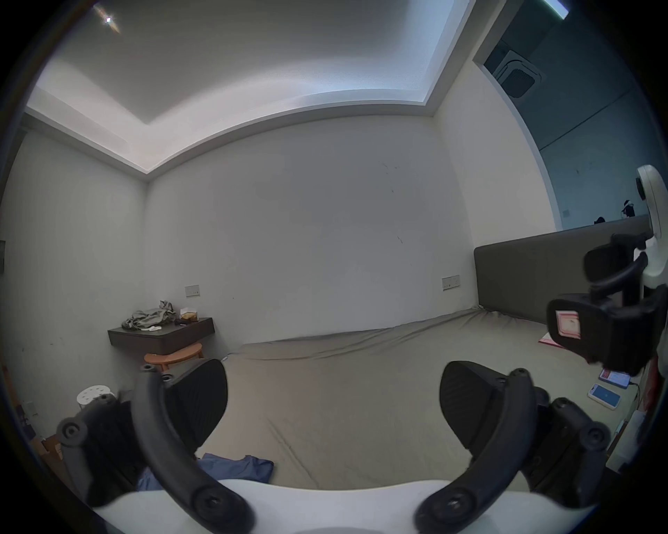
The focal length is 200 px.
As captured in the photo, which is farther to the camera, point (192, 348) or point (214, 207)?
point (214, 207)

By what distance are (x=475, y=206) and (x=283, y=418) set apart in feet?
6.050

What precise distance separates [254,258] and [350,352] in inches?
39.09

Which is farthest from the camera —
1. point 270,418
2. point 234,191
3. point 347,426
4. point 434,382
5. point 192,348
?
point 234,191

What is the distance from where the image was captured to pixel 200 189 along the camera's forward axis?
1495 millimetres

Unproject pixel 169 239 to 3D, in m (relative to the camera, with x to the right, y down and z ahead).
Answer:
(-1.614, -0.281, 1.490)

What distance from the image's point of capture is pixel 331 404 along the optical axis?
0.615 m

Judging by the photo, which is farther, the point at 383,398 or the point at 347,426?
the point at 383,398

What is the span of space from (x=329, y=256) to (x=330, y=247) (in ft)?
0.229

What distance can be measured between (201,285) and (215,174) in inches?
40.51

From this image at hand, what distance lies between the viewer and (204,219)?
1486mm

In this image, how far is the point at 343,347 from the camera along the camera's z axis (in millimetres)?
1177

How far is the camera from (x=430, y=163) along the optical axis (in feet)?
4.761

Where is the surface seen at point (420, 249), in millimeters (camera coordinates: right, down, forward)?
(665, -146, 1436)

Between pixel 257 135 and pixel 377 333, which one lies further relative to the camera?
pixel 257 135

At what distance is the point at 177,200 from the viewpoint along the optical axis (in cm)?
149.8

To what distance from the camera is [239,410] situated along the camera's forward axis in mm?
583

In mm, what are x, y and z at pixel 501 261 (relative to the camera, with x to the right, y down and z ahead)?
(1152, -44, 1048)

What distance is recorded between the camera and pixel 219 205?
148.5 centimetres

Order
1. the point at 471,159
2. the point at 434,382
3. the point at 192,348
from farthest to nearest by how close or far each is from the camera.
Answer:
the point at 471,159, the point at 192,348, the point at 434,382

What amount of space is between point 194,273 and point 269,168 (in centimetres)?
113.6

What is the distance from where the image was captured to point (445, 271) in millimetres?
1427

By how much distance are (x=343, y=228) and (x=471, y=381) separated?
4.706 ft
